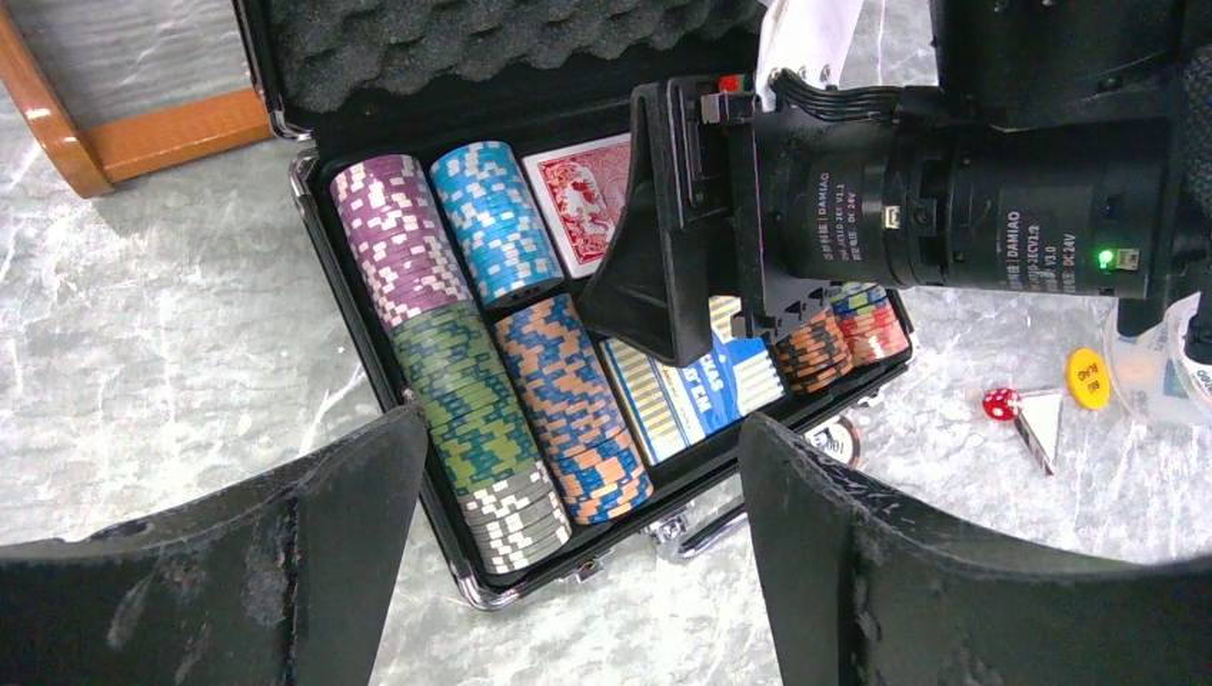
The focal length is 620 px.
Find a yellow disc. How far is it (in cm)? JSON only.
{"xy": [1088, 372], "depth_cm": 49.3}
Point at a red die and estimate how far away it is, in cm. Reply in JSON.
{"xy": [1004, 400], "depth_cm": 44.0}
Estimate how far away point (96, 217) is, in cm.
24.9
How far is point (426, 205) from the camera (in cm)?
25.9
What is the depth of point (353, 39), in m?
0.234
